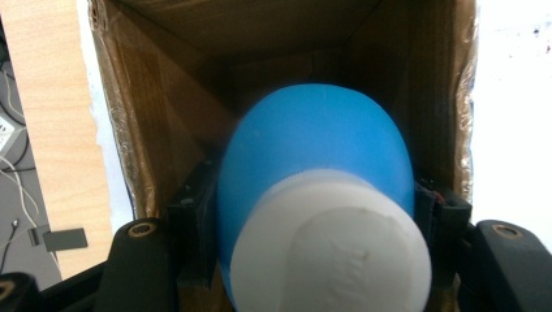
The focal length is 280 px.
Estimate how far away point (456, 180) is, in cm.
6.6
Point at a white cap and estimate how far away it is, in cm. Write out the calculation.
Location: (330, 255)
Opposite edges: (237, 241), (423, 241)
Apparent size = 423 - 237 = 186 px
Actual size ≈ 3.9 cm
Distance = focal length · actual size / apparent size = 280 · 3.9 / 186 = 5.9 cm
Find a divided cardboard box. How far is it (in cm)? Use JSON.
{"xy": [195, 55], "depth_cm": 13.7}
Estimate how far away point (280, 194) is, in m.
0.061
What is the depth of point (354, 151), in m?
0.070
